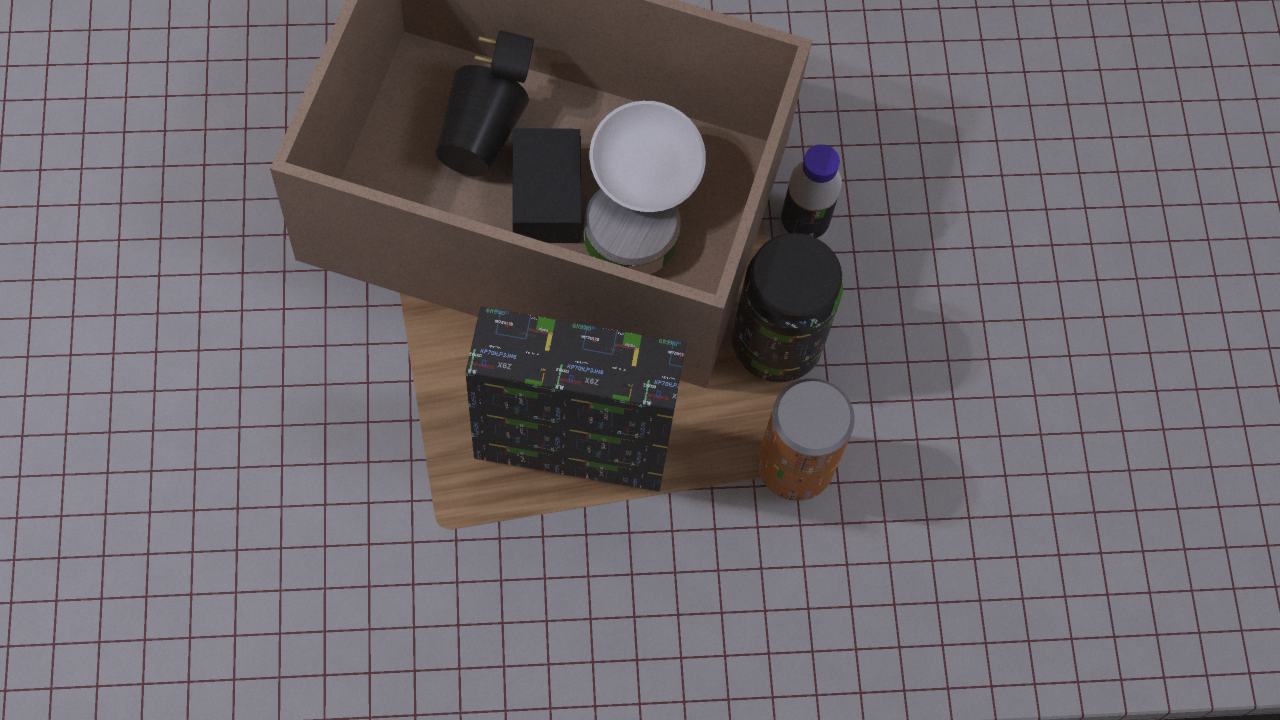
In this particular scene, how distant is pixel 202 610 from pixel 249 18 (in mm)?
566

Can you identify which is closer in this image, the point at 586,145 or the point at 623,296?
the point at 623,296

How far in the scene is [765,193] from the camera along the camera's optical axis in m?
1.604

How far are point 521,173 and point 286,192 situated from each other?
0.221 metres

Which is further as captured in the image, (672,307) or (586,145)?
(586,145)

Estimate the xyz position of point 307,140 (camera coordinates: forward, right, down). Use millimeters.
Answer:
(1559, -274, -181)

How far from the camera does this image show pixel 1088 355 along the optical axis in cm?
167.2

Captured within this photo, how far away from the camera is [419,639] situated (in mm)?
1546

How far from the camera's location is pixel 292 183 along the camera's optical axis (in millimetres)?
1526

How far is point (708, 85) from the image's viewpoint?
1.681m

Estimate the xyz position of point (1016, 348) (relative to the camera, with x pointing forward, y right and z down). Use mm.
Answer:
(1671, 333, -10)

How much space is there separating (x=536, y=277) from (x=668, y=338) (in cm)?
12.2

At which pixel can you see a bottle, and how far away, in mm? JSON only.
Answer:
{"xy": [812, 193], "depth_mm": 1613}

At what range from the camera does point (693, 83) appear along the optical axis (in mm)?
1686

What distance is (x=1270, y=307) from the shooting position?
1.699 meters

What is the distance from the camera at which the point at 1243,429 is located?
1.652 meters

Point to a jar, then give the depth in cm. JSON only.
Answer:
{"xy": [787, 307], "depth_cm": 151.8}

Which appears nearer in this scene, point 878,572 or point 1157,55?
point 878,572

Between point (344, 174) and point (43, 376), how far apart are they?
1.035 ft
